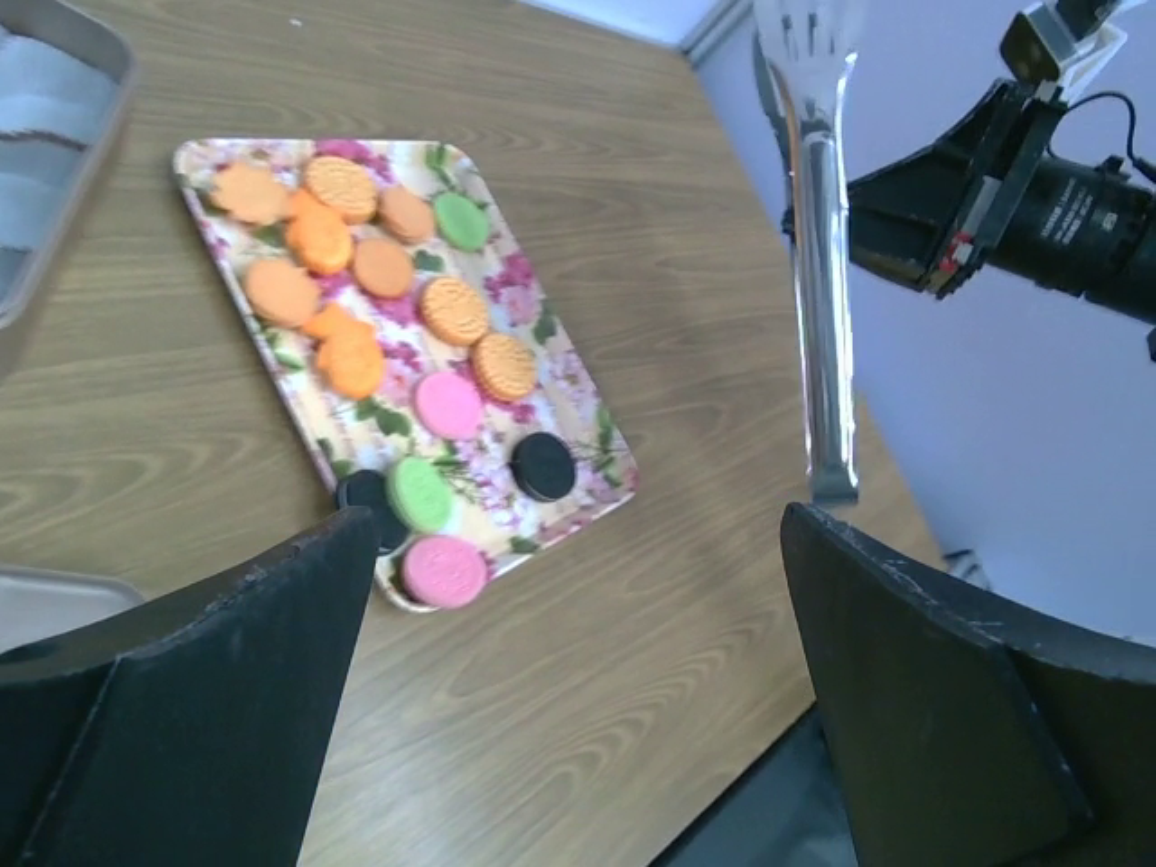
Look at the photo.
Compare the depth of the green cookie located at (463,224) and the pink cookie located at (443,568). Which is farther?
green cookie

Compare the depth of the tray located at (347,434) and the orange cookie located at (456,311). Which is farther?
orange cookie

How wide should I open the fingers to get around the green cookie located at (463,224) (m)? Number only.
0.048

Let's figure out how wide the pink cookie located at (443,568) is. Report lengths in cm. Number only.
4.8

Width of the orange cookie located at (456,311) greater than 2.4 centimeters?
yes

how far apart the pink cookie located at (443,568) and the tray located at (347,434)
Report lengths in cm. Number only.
9.3

